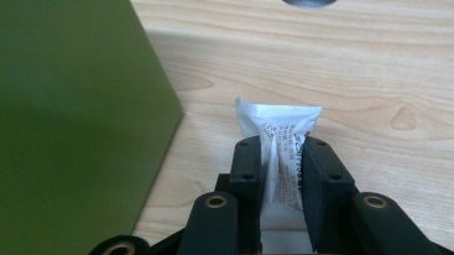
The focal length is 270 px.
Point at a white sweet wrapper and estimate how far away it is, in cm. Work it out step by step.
Pixel: (281, 123)
Edge pixels: (269, 253), (278, 106)
Apparent span = √((278 − 269)² + (253 − 106)²) = 147 px
Physical span ≈ 5.0 cm
Depth = focal length × physical span ÷ apparent span = 270 × 5.0 ÷ 147 = 9.2 cm
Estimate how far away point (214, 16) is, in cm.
18.4
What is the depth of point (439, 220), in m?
0.11
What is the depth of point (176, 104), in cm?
13.6
